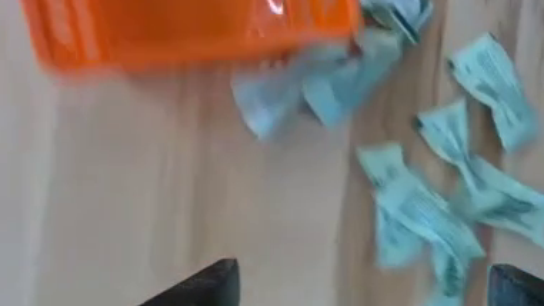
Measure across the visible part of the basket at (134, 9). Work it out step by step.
Physical size ≈ 11.2 cm
Edges: (24, 8), (359, 8)
Apparent size = 359 − 24 = 335 px
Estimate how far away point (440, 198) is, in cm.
23.0
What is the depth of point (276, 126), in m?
0.223
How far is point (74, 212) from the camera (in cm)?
20.3
